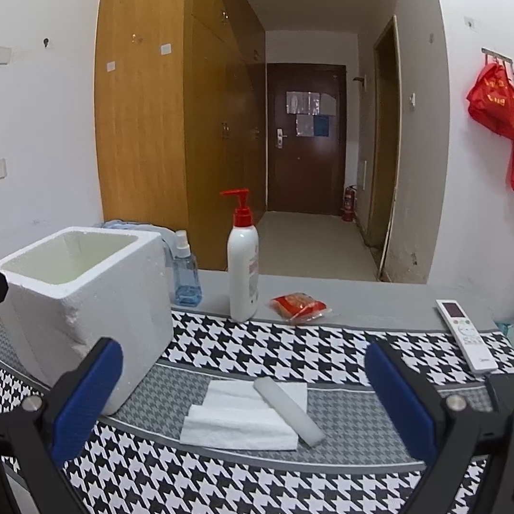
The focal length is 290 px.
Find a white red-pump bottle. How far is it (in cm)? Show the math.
Pixel: (242, 265)
Endpoints: (226, 256), (258, 253)
Size in the image = sqrt((258 - 226)**2 + (256 - 253)**2) = 32 px
Physical size ~ 4.8 cm
Distance from the camera = focal length * physical size / size in the image = 290 * 4.8 / 32 = 43.5 cm
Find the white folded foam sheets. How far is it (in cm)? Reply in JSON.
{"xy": [242, 418], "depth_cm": 26.9}
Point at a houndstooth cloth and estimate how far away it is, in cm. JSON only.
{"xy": [290, 352], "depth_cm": 38.2}
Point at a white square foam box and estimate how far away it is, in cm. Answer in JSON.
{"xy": [84, 293], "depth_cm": 22.9}
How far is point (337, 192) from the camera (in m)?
3.706
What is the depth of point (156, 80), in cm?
127.9
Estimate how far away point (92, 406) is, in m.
0.077
